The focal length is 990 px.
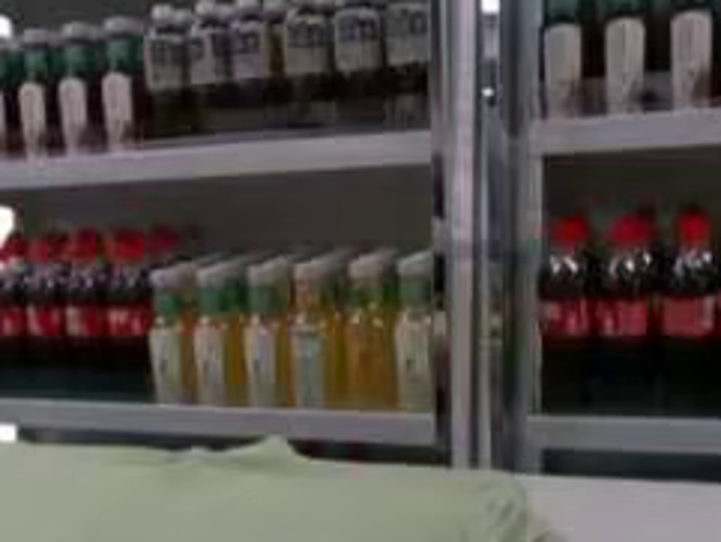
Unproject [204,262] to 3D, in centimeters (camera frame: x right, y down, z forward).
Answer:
(-23.6, -1.2, 148.9)

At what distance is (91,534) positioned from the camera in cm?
59.7

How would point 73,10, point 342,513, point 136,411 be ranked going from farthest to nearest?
1. point 73,10
2. point 136,411
3. point 342,513

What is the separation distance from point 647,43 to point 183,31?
624 mm

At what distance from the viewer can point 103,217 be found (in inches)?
69.29

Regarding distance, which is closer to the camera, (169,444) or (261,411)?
(261,411)

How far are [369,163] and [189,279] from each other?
32.0 cm

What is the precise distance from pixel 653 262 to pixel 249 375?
21.25 inches

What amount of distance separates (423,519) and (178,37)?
0.97 metres

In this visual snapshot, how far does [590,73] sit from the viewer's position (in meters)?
1.26

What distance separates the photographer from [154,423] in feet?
4.51

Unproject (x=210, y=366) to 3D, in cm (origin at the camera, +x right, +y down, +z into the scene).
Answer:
(-21.0, 13.4, 136.6)

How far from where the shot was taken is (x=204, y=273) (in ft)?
4.53

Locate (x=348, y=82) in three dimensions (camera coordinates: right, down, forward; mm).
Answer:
(-19, -246, 1343)

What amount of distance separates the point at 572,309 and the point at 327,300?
32.6cm

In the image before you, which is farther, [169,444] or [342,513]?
[169,444]

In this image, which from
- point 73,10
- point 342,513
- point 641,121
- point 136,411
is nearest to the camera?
point 342,513

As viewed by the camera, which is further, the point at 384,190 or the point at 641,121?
the point at 384,190

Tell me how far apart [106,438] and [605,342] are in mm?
816

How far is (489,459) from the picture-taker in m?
1.15

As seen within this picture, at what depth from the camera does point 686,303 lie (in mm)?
1183

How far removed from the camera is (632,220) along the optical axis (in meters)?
1.25

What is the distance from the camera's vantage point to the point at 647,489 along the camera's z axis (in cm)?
66.1
